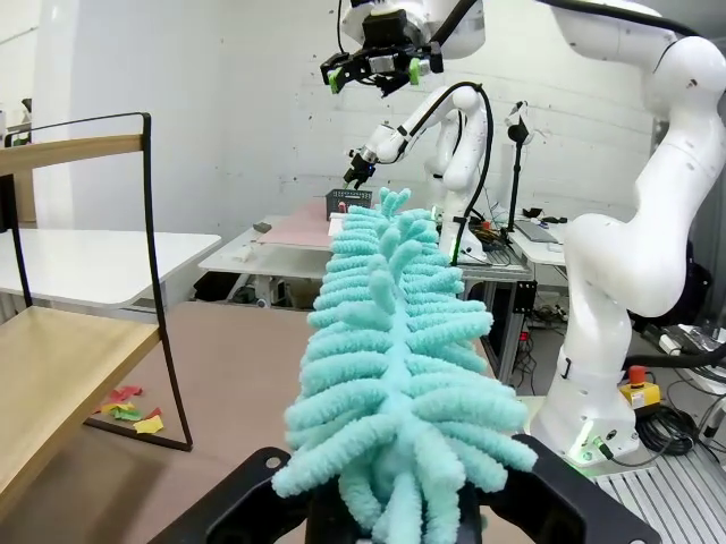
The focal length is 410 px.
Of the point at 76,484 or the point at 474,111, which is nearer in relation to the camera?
the point at 76,484

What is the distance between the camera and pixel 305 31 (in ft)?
9.12

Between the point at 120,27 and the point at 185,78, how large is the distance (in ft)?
2.54

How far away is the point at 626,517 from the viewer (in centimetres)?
6.5

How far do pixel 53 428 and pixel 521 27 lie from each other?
11.516ft

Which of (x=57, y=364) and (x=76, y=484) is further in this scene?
(x=76, y=484)

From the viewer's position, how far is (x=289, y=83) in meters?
2.94

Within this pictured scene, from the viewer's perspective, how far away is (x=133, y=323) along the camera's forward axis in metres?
0.36

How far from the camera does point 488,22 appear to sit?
2.65 m

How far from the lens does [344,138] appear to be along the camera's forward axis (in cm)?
309.7

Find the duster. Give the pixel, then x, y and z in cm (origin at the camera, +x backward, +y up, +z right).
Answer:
(391,341), at (-11.2, -1.7, 0.8)

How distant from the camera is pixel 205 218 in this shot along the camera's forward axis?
9.587ft

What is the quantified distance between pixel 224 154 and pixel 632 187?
356.2cm

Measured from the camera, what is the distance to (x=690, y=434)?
1.951ft

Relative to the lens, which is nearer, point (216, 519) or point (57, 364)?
point (216, 519)

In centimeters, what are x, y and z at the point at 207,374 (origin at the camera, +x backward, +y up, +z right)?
(-56.3, -14.0, -23.0)

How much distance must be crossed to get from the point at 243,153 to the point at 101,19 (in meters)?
1.84

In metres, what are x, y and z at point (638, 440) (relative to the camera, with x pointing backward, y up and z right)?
(-0.602, -0.299, 0.509)
